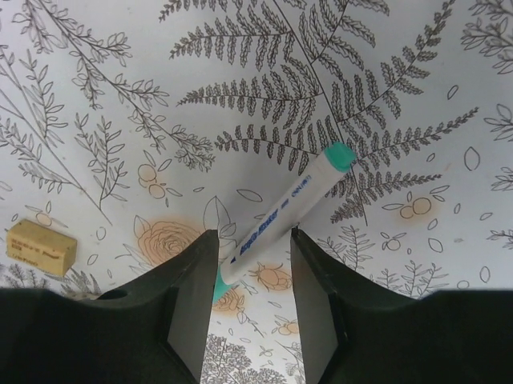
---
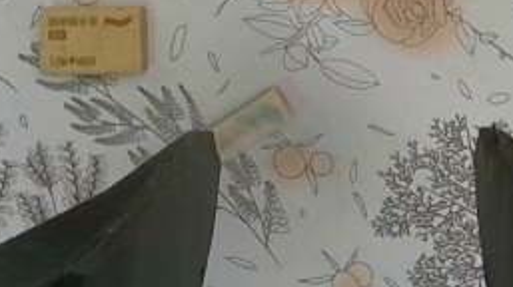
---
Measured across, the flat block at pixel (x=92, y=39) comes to 22 mm.
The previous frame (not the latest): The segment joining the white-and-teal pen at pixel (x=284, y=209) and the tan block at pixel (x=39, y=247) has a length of 135 mm.
